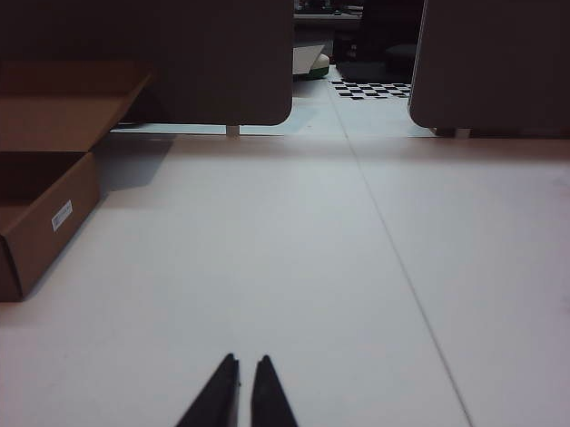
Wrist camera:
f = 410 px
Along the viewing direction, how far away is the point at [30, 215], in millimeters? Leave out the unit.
349

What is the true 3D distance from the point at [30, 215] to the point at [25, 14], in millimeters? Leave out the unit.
424

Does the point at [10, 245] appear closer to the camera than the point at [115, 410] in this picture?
no

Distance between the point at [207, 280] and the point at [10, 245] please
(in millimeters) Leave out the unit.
154

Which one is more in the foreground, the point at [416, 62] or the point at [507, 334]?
point at [507, 334]

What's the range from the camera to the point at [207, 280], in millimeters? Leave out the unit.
372

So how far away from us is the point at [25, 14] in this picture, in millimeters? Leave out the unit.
607

